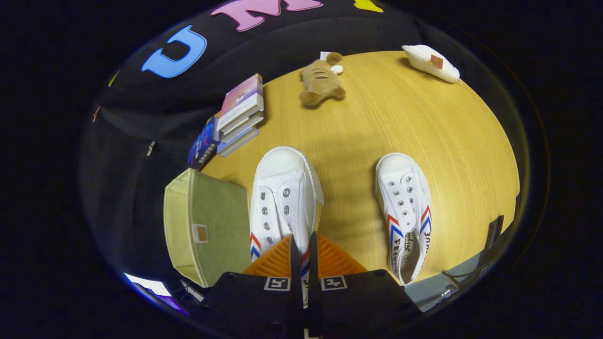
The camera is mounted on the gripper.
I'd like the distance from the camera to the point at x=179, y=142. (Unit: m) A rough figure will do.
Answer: ~0.74m
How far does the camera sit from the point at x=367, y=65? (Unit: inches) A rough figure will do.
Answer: ~14in
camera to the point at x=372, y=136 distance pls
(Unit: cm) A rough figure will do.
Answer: ~29cm
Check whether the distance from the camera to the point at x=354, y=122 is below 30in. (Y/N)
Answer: Y
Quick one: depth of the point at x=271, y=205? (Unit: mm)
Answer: ~149mm
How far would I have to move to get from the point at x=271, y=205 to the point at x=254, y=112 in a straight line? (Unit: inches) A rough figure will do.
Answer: ~13in
